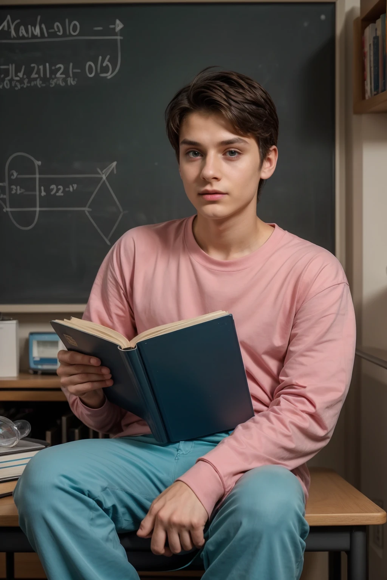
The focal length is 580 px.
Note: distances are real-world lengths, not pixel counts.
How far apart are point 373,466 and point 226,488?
0.93 m

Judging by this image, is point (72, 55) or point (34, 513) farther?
point (72, 55)

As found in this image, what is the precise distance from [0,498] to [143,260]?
64cm

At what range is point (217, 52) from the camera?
2.03 meters

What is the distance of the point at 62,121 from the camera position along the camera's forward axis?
206 centimetres

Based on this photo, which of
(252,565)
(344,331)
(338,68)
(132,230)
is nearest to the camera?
(252,565)

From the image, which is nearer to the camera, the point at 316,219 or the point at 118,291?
the point at 118,291

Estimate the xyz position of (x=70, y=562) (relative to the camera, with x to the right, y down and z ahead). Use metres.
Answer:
(-0.21, 0.47, 1.01)

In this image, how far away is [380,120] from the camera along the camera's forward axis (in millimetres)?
1900

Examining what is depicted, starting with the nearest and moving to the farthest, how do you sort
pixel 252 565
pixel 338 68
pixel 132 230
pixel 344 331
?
1. pixel 252 565
2. pixel 344 331
3. pixel 132 230
4. pixel 338 68

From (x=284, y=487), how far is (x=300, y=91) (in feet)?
4.77

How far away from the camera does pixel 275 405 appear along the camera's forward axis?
1.20m

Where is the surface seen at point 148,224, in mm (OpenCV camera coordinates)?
(-161, -235, 2080)

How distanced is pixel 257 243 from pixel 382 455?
80 cm

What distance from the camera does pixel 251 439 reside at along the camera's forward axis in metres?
1.11

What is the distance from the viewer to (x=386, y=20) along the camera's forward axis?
1.63 meters

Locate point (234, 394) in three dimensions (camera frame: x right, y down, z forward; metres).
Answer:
(0.08, 0.21, 1.17)

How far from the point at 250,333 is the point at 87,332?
1.32 ft

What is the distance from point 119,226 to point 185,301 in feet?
2.54

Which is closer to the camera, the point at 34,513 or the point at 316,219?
the point at 34,513

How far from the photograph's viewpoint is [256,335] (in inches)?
52.2

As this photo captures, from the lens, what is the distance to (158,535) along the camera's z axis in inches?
39.5

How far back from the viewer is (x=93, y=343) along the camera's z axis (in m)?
1.13
